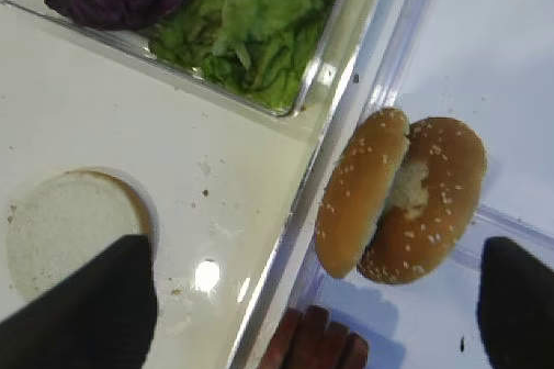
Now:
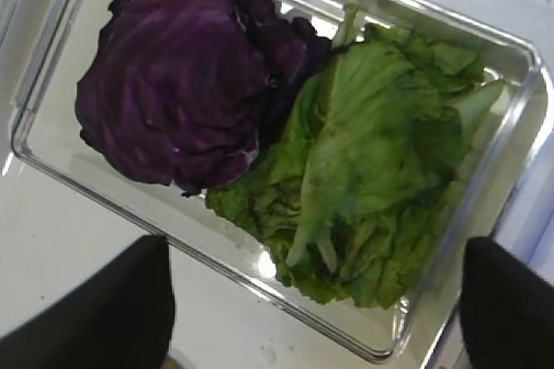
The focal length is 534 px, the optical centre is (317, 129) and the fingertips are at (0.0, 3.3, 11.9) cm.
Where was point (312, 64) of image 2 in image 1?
out of view
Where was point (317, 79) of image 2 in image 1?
out of view
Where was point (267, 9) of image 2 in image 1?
out of view
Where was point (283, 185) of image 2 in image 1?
[209, 15]
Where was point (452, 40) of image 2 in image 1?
out of view
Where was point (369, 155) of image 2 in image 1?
out of view
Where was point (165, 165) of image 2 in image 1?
[117, 0]
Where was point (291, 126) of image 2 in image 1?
out of view
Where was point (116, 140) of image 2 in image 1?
out of view
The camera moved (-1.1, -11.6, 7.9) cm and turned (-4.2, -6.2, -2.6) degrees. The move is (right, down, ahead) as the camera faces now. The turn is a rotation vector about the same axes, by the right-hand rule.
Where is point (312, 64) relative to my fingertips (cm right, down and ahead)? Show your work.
Same point in image 1: out of view, so can't triangulate
Estimated depth ≈ 23.2 cm
Right of the camera = (x − centre x) × depth / focal length = (312 − 317) × 23.2 / 534 = -0.2 cm
Down from the camera = (y − centre y) × depth / focal length = (64 − 129) × 23.2 / 534 = -2.8 cm
From the fingertips = (right, down, depth) − fingertips = (-0.2, -2.8, 23.2) − (0.0, 3.3, 11.9) = (-0.2, -6.1, 11.3) cm
Would closing now pinch that exact spot? no
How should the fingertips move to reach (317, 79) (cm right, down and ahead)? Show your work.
Same point in image 1: out of view, so can't triangulate
Estimated depth ≈ 23.9 cm
Right of the camera = (x − centre x) × depth / focal length = (317 − 317) × 23.9 / 534 = 0.0 cm
Down from the camera = (y − centre y) × depth / focal length = (79 − 129) × 23.9 / 534 = -2.2 cm
From the fingertips = (right, down, depth) − fingertips = (0.0, -2.2, 23.9) − (0.0, 3.3, 11.9) = (0.0, -5.5, 12.0) cm
Would closing now pinch that exact spot? no
